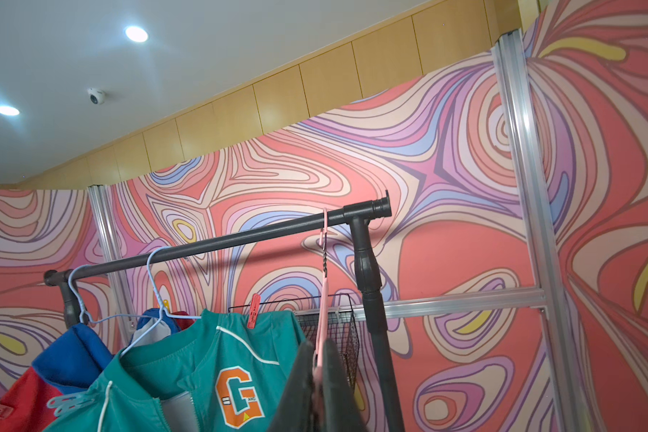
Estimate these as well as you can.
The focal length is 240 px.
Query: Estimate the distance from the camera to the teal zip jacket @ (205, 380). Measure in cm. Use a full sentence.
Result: The distance between the camera and the teal zip jacket @ (205, 380) comes out to 39.8cm.
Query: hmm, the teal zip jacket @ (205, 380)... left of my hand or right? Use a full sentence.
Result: To grasp the teal zip jacket @ (205, 380), the jaws have to slide left.
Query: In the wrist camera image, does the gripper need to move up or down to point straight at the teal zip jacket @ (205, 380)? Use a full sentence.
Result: In my own camera frame, to point at the teal zip jacket @ (205, 380) I have to go down.
